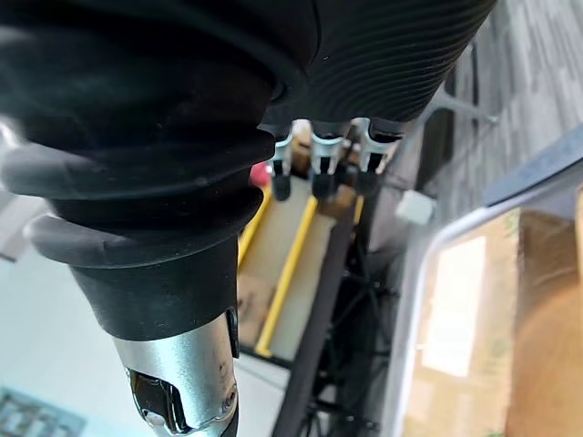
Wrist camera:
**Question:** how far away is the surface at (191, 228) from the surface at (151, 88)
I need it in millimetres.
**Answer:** 27 millimetres.

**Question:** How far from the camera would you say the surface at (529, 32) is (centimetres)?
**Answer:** 102.2 centimetres.

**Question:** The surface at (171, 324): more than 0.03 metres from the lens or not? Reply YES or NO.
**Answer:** YES.

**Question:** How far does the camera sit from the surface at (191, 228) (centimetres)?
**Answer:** 5.9 centimetres.

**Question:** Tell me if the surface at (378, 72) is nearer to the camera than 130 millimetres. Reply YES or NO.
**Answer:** YES.

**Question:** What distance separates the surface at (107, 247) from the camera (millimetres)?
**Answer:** 54 millimetres.

